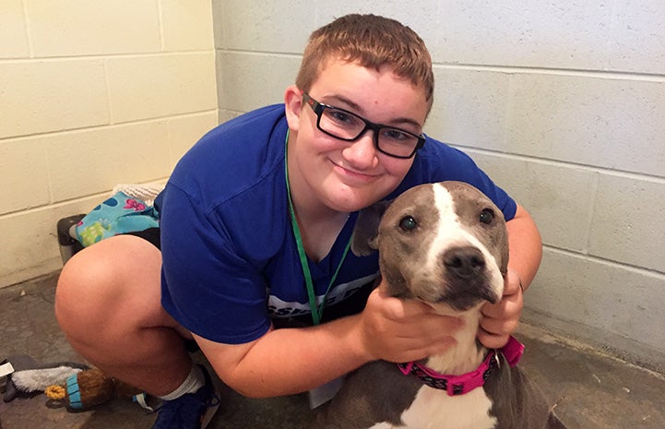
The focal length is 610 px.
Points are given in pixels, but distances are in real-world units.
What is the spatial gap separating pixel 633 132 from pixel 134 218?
1.64 m

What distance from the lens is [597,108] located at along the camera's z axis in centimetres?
182

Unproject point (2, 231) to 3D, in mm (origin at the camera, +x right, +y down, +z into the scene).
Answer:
(-1221, 61, 2271)

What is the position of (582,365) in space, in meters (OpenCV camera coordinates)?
(0.78, 0.47, 1.92)

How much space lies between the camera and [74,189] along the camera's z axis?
2.45 m

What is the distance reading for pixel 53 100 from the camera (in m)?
2.30

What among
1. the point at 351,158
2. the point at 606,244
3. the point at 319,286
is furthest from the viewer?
the point at 606,244

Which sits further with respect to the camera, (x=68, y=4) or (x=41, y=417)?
(x=68, y=4)

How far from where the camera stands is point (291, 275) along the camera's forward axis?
1.30m

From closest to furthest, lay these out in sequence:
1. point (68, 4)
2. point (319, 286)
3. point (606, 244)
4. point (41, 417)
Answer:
1. point (319, 286)
2. point (41, 417)
3. point (606, 244)
4. point (68, 4)

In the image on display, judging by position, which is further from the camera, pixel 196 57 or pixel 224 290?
pixel 196 57

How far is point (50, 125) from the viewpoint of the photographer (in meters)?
2.32

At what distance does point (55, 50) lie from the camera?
228cm

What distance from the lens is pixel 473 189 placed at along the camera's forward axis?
118 centimetres

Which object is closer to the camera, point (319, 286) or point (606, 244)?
point (319, 286)

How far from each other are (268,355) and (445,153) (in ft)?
2.01

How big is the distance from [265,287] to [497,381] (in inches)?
19.9

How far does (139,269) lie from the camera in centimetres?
144

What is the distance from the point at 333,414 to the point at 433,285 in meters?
0.42

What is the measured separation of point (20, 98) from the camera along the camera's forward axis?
2.21 meters

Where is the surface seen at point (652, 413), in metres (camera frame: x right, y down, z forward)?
(0.89, 0.56, 1.71)

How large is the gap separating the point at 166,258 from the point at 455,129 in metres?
1.22

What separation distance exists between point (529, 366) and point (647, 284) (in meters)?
0.44
